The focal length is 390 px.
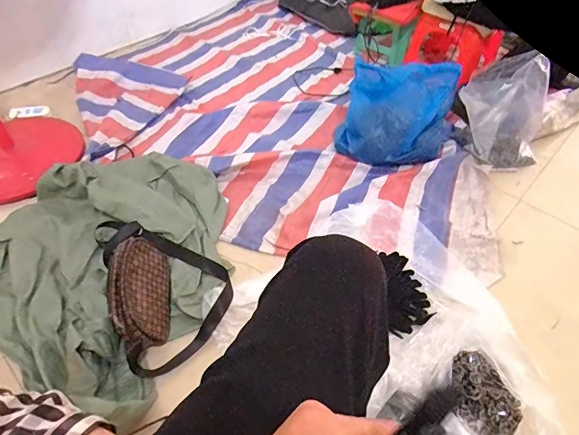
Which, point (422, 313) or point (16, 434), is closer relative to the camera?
point (16, 434)

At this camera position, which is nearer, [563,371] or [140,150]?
[563,371]

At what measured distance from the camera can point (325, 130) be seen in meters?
1.354

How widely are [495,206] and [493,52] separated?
0.817 metres

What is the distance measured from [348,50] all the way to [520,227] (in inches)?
43.83

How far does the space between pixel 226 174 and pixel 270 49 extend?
2.923 ft

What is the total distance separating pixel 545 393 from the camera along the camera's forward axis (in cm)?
71.3

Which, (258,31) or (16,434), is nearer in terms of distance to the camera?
(16,434)

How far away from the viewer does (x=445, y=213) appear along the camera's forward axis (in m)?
1.100

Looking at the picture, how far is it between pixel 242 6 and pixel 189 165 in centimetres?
146.8

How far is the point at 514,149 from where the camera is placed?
3.984 ft

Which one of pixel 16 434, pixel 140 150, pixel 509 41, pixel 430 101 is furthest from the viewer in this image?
pixel 509 41

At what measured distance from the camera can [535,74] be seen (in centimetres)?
109.5

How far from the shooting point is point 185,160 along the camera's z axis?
119.3 cm

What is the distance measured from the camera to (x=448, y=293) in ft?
2.935

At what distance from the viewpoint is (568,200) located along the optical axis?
1141 mm

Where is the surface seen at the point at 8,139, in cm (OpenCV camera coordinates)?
(-101.1, -28.1, 140.0)

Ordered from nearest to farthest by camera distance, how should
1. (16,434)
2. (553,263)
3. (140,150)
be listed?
(16,434) → (553,263) → (140,150)

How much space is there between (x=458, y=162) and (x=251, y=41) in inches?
46.47

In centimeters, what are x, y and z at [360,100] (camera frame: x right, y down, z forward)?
(21.9, -36.2, 120.9)

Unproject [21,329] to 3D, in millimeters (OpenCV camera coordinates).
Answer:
(-587, 245, 851)

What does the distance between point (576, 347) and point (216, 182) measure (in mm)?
997

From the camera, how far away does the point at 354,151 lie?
1176mm
